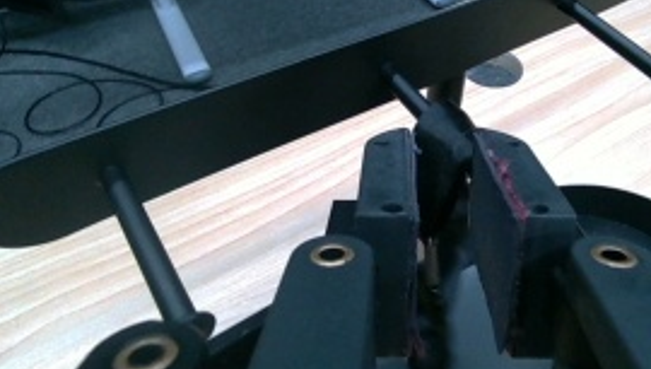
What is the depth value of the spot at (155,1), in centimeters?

155.9 centimeters, roughly.

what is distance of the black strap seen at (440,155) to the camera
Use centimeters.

Somewhere near 9.7 centimeters.

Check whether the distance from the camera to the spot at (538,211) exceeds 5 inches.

no

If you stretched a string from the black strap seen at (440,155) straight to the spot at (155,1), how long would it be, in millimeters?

They're about 1638 millimeters apart.

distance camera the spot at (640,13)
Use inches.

Roughly 16.8 inches from the viewpoint.

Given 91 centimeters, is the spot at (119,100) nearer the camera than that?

no

